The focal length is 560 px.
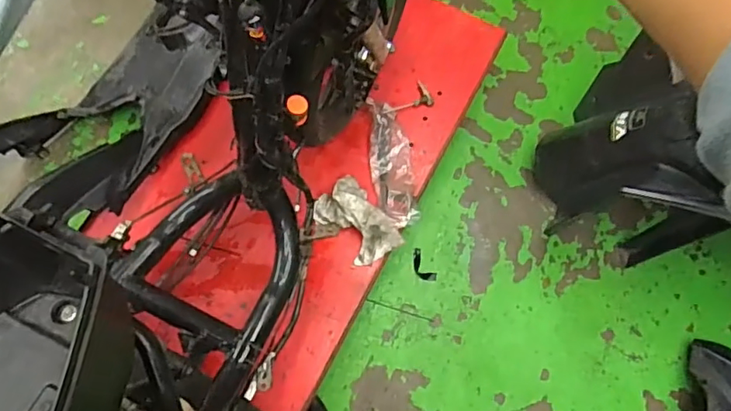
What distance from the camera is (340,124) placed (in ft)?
3.851

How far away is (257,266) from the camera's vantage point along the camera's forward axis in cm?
119.1

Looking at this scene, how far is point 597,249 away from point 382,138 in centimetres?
60.4

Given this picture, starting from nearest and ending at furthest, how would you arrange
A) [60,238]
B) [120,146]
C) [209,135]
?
[60,238], [120,146], [209,135]

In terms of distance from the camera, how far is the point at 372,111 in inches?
50.53

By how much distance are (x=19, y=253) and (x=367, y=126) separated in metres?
0.790

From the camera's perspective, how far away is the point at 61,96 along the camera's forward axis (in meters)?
1.526

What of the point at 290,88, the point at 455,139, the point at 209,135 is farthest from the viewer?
the point at 455,139

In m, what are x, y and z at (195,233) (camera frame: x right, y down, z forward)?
(-0.310, 0.050, 1.019)

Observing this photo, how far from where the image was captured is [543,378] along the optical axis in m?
1.273

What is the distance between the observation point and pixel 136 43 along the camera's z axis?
1.496 metres

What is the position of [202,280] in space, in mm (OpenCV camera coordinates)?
(-343, 157, 1176)

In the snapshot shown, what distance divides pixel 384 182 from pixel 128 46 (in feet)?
2.712

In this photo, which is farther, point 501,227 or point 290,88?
point 501,227

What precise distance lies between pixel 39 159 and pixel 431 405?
1.153m

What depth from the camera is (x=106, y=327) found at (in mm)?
544

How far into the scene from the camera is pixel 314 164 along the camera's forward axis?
1266mm

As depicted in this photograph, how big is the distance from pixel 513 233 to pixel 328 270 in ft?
1.602

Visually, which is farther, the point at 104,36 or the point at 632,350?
the point at 104,36

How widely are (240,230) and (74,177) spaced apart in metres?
0.341

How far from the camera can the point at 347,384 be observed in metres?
1.244

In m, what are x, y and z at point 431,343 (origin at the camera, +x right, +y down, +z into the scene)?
(0.151, 0.315, 1.272)

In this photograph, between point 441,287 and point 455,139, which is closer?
point 441,287
